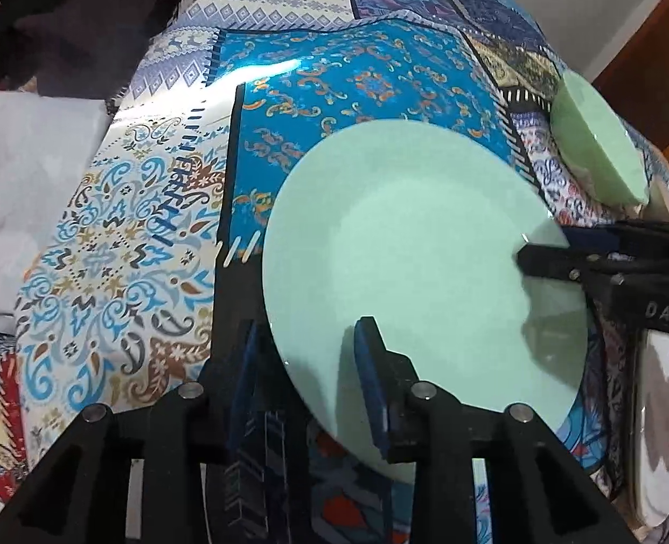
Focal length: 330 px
1. Estimate the distance between the camera and point (206, 32).
A. 39.2cm B. 23.0cm C. 13.5cm
B. 23.0cm
2. What is the depth value of point (436, 350)?
A. 26.9cm B. 13.6cm
B. 13.6cm
3. Tell me the distance from the viewpoint to point (189, 403).
A. 12.3cm B. 21.3cm C. 37.0cm D. 7.1cm
D. 7.1cm
